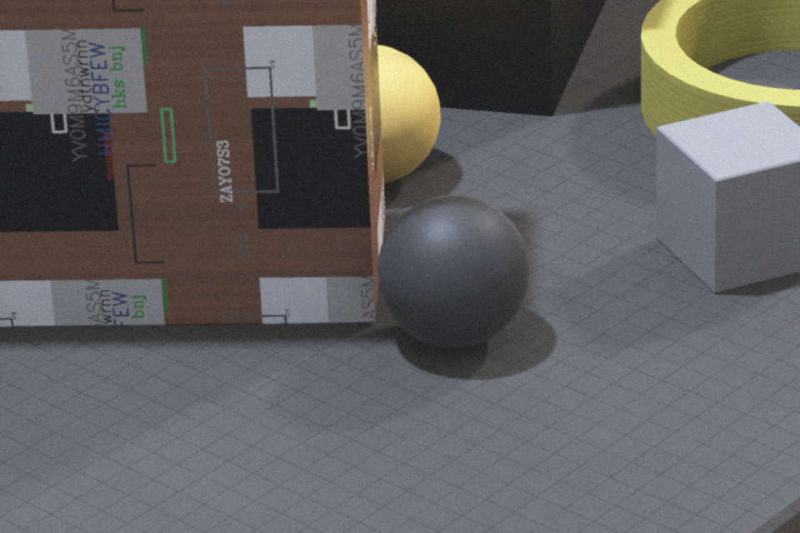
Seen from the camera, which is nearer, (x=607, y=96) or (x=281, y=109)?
(x=281, y=109)

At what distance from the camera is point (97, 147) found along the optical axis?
0.852 m

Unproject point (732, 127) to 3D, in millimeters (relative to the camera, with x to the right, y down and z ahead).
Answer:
(90, -38, 891)

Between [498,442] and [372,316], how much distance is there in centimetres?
6.8

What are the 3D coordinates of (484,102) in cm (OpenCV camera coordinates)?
(2.5, -4.9, 98.0)

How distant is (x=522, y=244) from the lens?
85.2 centimetres

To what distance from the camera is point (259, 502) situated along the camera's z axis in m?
0.802

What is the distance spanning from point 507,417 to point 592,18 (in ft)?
0.751

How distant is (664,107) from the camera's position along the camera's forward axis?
3.127 ft

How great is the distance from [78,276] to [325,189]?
7.1 cm

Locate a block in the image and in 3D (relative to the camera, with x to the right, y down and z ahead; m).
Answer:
(731,195), at (0.087, -0.019, 0.869)

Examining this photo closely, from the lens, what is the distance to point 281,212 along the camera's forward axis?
2.818 feet

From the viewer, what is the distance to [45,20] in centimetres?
83.4

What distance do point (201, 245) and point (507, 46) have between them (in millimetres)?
146

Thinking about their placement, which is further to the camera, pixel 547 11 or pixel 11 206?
pixel 547 11

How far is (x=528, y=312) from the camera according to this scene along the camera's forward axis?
87.7cm

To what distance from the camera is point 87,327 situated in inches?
34.59
